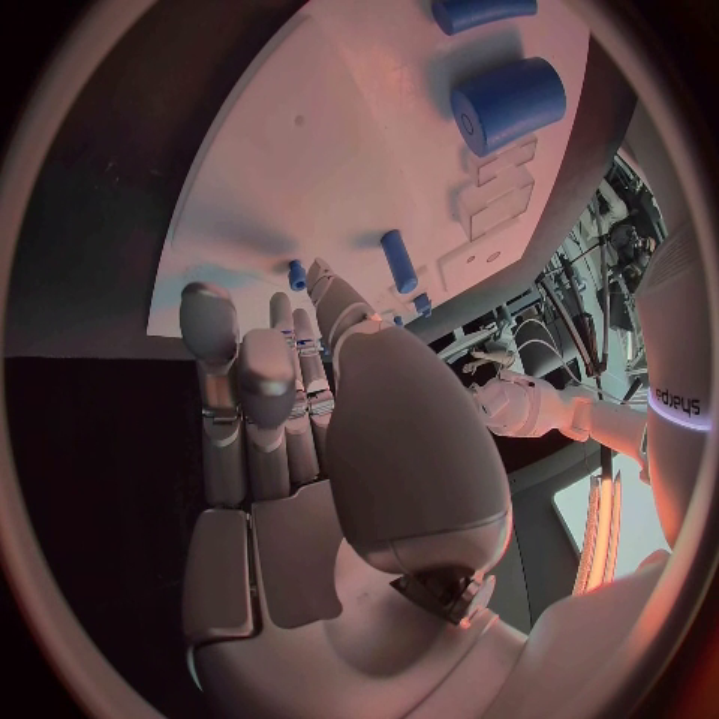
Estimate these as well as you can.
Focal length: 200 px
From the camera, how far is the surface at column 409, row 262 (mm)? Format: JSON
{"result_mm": 133}
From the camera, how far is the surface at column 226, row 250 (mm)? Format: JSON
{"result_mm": 109}
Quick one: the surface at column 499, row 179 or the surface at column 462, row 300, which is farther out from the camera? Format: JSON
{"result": "surface at column 462, row 300"}
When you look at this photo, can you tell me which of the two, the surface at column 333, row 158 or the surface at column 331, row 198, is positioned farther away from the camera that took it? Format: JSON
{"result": "surface at column 331, row 198"}
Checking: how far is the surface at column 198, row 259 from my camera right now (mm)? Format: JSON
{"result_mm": 103}
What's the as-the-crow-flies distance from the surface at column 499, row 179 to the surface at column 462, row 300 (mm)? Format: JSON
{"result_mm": 317}
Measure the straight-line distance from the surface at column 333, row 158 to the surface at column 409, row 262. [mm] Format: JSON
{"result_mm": 75}
